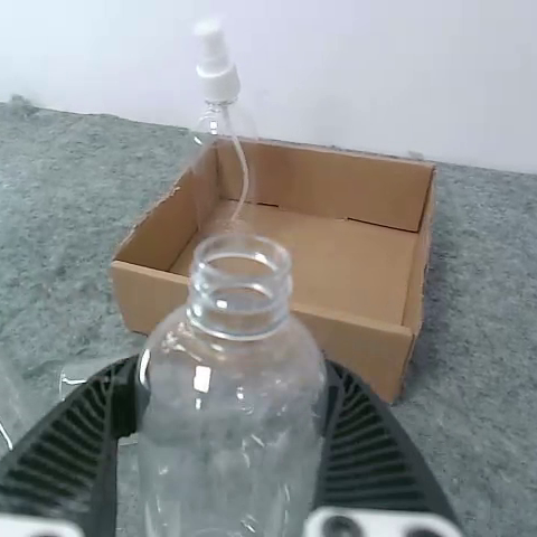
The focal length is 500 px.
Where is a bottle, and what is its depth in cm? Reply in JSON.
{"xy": [233, 386], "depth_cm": 11.1}
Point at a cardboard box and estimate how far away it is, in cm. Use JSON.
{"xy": [349, 213], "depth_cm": 37.4}
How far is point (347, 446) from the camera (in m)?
0.10
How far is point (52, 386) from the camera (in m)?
0.28
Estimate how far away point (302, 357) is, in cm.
11.6
